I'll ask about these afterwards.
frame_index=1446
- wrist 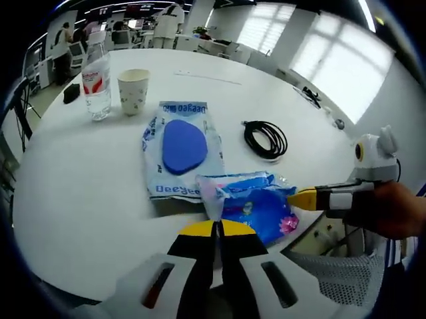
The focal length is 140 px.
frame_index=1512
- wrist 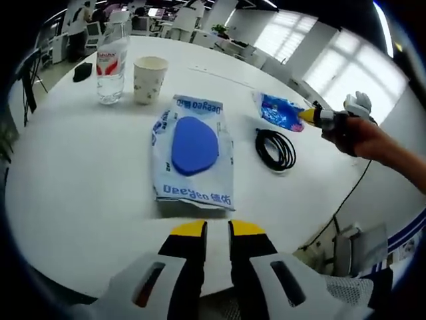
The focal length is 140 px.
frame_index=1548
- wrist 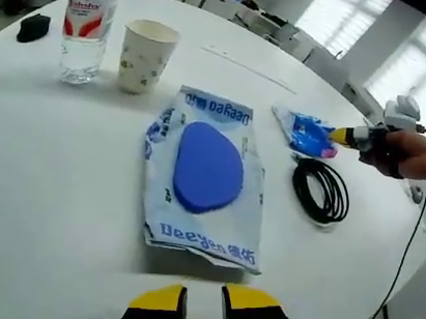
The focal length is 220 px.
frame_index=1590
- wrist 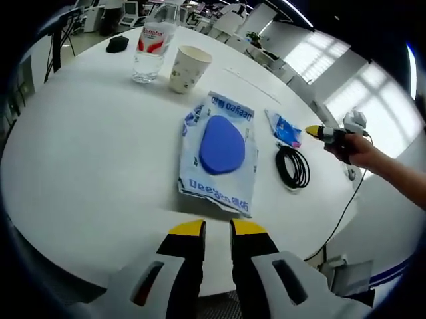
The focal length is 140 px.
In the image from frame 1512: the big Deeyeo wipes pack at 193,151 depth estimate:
205 mm
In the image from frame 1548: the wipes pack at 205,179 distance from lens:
207 mm
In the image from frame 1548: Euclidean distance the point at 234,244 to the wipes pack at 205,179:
66 mm
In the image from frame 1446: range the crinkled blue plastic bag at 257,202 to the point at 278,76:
2546 mm
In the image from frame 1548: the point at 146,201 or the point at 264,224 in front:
the point at 146,201
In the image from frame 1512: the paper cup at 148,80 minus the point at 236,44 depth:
-2493 mm
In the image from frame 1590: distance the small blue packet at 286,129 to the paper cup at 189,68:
328 mm
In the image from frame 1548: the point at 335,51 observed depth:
2965 mm
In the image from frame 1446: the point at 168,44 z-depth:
1922 mm
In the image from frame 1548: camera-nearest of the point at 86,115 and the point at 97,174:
the point at 97,174
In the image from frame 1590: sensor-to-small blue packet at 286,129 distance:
388 mm
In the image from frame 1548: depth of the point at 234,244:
180 mm
